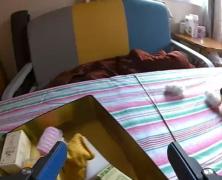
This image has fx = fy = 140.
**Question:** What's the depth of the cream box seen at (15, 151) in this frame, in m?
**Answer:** 0.217 m

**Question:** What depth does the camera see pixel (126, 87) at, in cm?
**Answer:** 46.4 cm

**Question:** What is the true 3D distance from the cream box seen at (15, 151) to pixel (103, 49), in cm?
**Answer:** 88.3 cm

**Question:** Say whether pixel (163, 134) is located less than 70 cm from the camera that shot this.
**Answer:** Yep

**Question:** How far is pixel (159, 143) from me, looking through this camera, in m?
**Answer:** 0.264 m

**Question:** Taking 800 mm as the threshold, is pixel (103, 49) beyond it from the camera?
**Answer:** Yep

